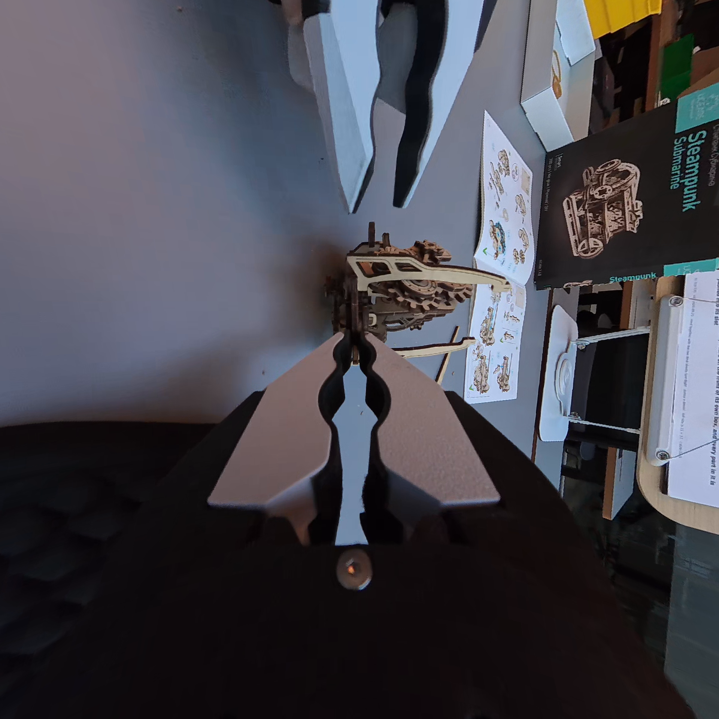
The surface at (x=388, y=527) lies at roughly 22.3 centimetres from the camera.
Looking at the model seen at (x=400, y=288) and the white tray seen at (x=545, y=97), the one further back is the white tray.
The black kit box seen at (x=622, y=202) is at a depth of 36.4 centimetres.
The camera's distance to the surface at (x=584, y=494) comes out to 408.9 centimetres.
